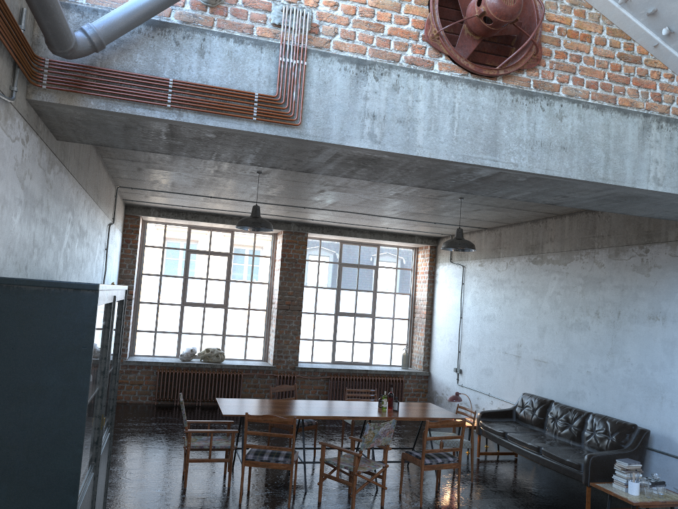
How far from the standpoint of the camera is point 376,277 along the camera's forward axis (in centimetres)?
1395

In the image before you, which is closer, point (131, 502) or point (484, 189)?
point (484, 189)

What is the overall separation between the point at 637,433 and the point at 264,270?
8288mm

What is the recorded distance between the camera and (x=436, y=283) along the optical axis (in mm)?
13394

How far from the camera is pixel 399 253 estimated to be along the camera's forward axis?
1417 cm

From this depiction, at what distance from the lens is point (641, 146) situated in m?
5.02

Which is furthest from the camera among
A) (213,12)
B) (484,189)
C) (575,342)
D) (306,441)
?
(306,441)

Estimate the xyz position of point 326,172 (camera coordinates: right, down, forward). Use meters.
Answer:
(-0.12, -0.73, 5.25)

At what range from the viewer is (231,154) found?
482cm

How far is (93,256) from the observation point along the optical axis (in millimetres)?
7573

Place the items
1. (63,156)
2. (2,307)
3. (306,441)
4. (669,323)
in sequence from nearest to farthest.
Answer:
(2,307) → (63,156) → (669,323) → (306,441)

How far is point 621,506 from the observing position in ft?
24.0

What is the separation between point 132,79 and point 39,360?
188cm

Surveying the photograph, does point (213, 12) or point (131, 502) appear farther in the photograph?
point (131, 502)

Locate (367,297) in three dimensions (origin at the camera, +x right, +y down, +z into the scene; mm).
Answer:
(665, 1025, 13876)

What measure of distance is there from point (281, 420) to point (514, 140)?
3.85 m

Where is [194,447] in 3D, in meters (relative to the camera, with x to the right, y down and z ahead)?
(-1.69, 2.26, 6.91)

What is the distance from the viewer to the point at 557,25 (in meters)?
4.98

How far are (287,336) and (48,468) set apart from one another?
9.39m

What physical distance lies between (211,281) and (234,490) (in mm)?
6605

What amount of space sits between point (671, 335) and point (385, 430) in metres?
3.66

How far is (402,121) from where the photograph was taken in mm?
4415

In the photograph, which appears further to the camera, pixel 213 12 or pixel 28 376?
pixel 213 12
